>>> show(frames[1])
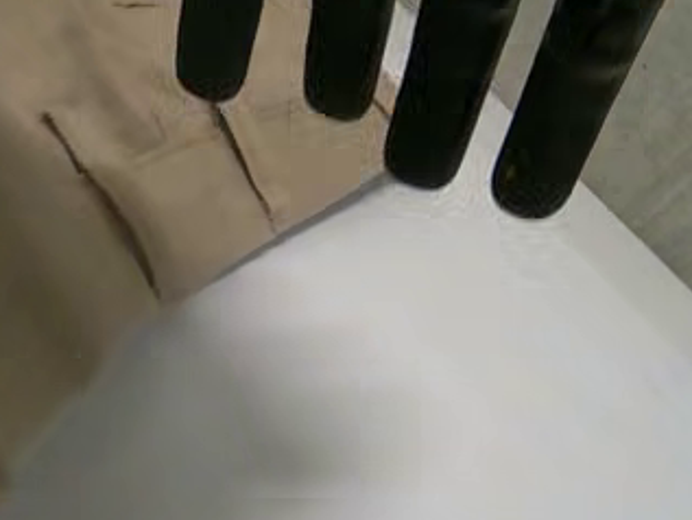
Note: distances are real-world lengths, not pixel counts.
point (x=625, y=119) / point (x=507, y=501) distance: 17 in
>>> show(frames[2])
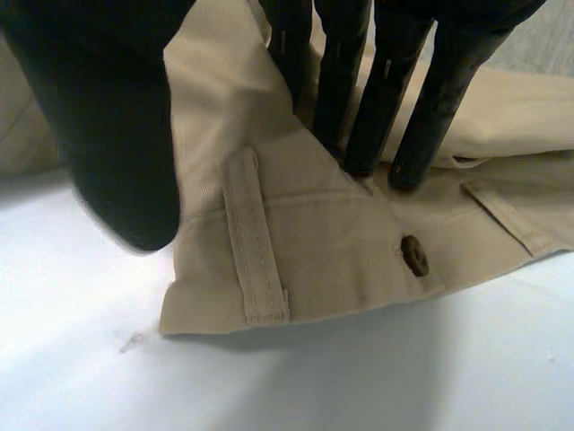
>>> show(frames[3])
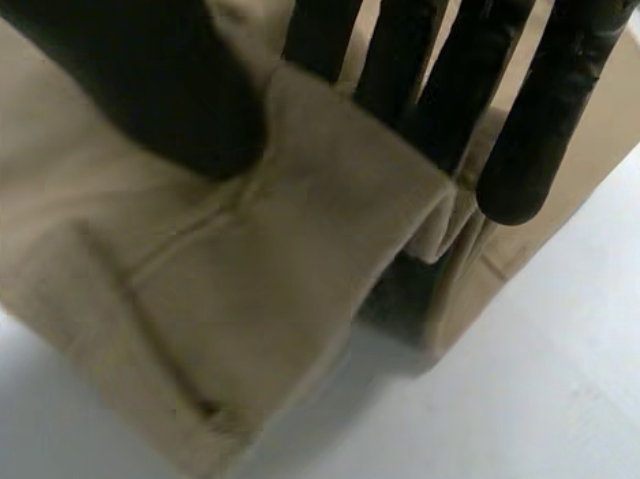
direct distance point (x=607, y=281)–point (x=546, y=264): 1 in
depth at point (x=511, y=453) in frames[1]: 13 in
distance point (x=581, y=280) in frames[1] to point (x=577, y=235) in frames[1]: 3 in
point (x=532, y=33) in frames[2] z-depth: 22 in
